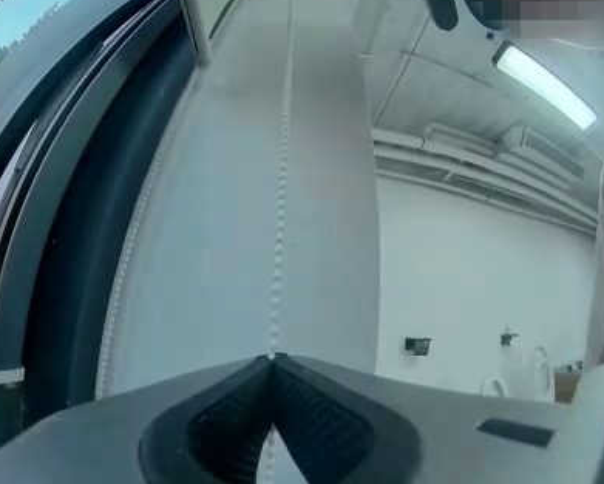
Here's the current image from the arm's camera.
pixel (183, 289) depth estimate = 16.6 cm
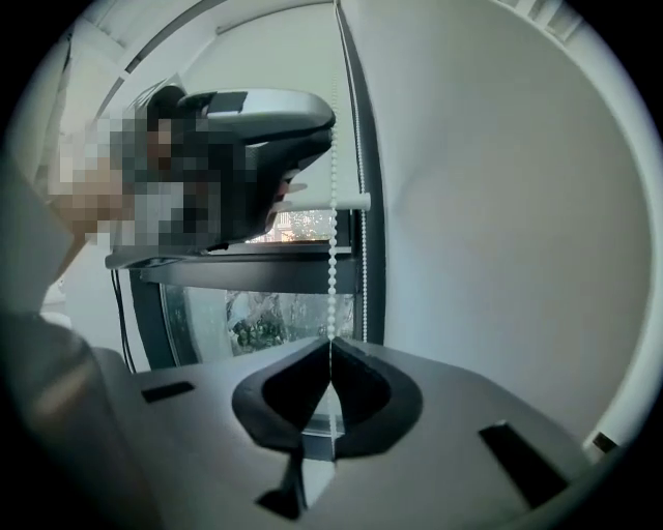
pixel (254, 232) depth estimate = 11.8 cm
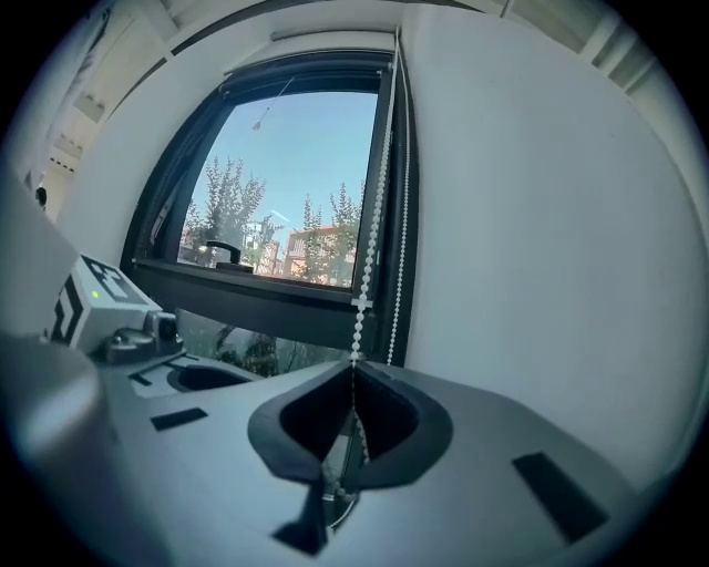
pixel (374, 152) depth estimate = 28.2 cm
